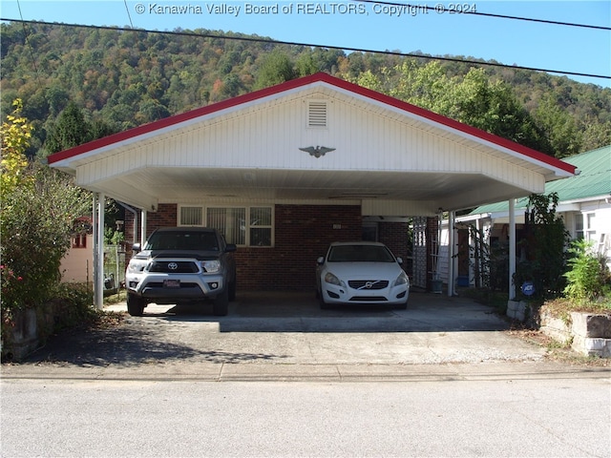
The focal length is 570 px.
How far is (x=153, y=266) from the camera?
428 inches

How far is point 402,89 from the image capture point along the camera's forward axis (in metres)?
40.8

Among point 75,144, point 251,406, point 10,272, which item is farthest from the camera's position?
point 75,144

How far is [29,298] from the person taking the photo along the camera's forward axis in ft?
27.8

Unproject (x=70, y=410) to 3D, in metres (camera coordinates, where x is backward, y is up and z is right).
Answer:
(-5.85, -1.86, -2.40)

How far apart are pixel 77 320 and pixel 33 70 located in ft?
66.9

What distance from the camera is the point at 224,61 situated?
42.7 m

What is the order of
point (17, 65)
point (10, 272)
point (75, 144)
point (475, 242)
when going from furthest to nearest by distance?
point (75, 144)
point (17, 65)
point (475, 242)
point (10, 272)

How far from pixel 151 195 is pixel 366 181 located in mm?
6400

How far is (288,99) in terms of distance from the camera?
1077cm

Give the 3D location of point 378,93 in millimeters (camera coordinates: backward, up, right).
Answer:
(-10633, 2507, 1355)

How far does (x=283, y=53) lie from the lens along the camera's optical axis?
167ft

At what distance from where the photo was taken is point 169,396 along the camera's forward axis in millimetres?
6504

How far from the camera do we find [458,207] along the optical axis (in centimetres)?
1587

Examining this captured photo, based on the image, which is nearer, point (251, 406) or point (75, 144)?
point (251, 406)

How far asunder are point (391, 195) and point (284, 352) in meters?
8.49

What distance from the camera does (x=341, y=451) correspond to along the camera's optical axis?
4773 mm

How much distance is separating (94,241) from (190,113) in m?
3.52

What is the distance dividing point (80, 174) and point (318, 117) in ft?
15.0

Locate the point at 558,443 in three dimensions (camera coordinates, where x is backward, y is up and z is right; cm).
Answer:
(-502, -188, 222)

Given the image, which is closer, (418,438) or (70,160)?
(418,438)

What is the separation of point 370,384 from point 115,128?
35.1m

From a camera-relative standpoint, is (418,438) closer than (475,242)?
Yes
